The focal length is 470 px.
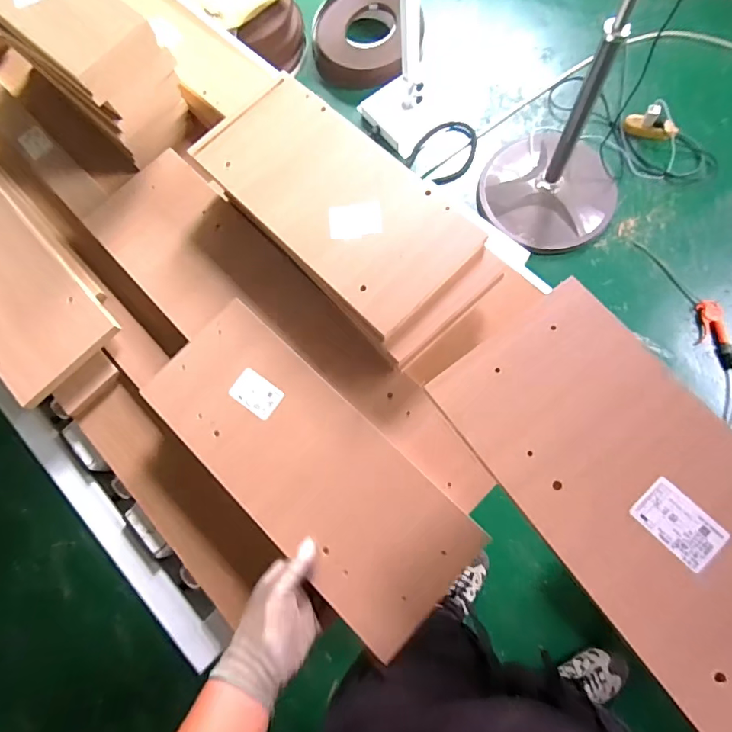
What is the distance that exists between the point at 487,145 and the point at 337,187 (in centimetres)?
120.0

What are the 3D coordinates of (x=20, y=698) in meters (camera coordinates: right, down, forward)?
(-0.946, 0.910, 1.321)

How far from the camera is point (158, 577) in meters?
0.645

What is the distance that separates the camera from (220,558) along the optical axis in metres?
0.612

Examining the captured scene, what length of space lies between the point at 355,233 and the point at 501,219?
103.9cm

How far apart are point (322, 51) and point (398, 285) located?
1504 mm

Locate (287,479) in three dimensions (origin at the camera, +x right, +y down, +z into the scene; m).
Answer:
(-0.092, 0.132, 0.553)

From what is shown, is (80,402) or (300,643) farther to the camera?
(80,402)

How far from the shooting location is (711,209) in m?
1.415

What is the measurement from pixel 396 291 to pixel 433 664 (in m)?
0.399

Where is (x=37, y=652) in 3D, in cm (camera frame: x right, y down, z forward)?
(-92.1, 80.3, 134.8)

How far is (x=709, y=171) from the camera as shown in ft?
4.710

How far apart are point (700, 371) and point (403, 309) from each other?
1248 millimetres

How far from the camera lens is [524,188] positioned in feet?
4.920

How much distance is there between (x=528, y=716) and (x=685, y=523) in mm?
199

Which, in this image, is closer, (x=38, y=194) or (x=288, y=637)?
(x=288, y=637)

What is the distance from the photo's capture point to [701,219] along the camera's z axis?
1.416 m

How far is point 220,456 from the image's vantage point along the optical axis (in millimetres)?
566

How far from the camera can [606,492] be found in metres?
0.370

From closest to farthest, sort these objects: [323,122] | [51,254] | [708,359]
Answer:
[323,122], [51,254], [708,359]

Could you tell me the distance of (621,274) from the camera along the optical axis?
1442 millimetres

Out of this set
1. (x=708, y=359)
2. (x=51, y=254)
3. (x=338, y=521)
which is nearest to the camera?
(x=338, y=521)
